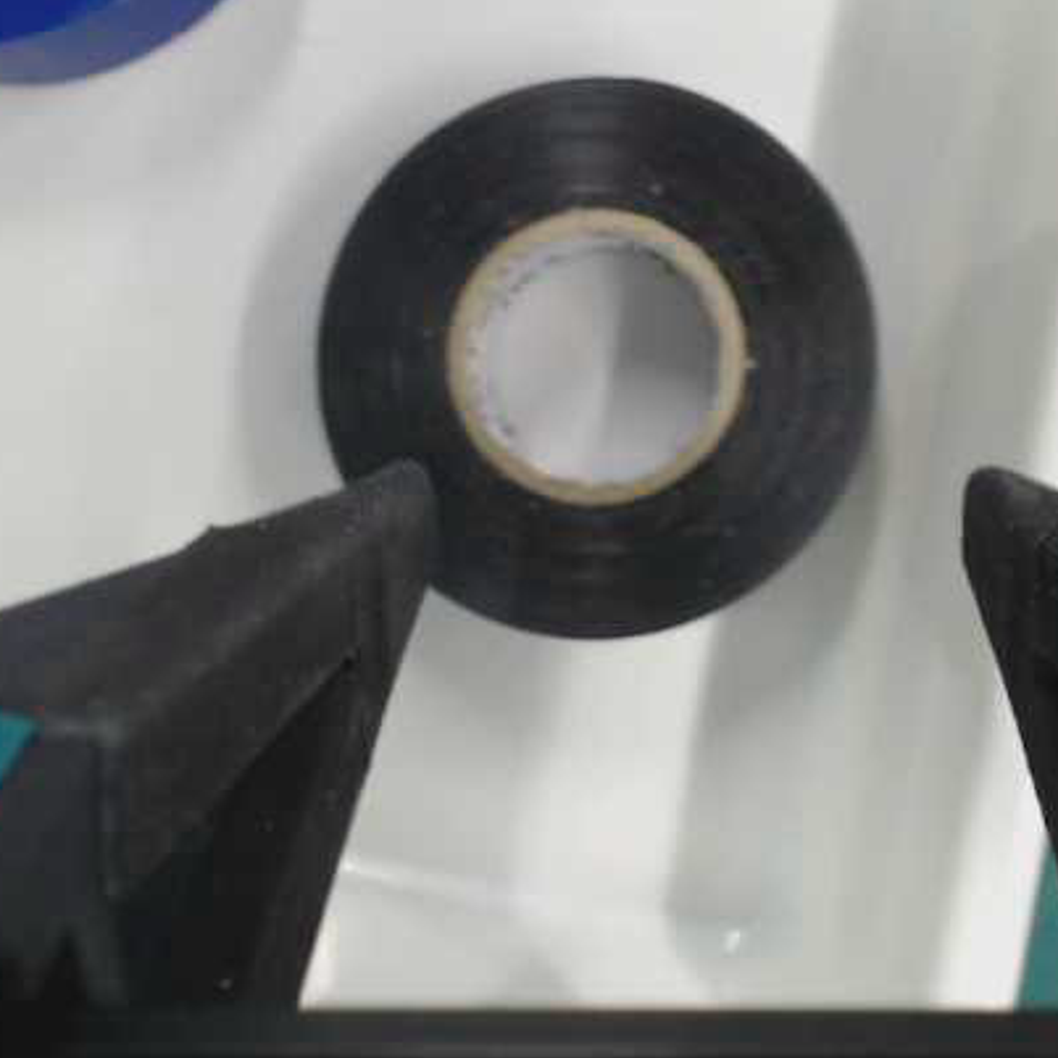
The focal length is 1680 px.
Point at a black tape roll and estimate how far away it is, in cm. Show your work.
Location: (632, 151)
Edges: (427, 141), (776, 567)
Span in pixels = sqrt((776 - 427)**2 + (567 - 141)**2) = 551 px
Actual span ~ 6.8 cm
Depth = focal length * actual span / span in pixels = 1680 * 6.8 / 551 = 20.7 cm
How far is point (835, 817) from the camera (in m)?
0.213
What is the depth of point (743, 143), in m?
0.203
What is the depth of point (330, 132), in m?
0.227
